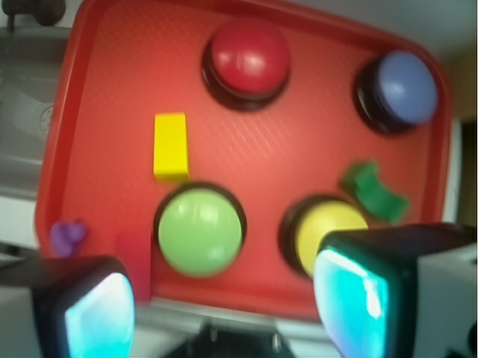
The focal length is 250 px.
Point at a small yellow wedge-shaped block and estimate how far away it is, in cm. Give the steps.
Location: (172, 162)
Opposite edges: (171, 113), (171, 181)
Apparent size = 181 − 113 = 68 px
Real size ≈ 6.4 cm
Distance = focal length × real size ÷ apparent size = 250 × 6.4 ÷ 68 = 23.5 cm
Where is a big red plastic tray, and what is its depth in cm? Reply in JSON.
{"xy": [131, 66], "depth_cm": 23.7}
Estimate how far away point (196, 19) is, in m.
0.245
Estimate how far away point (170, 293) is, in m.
0.231
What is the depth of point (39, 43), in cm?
24.0
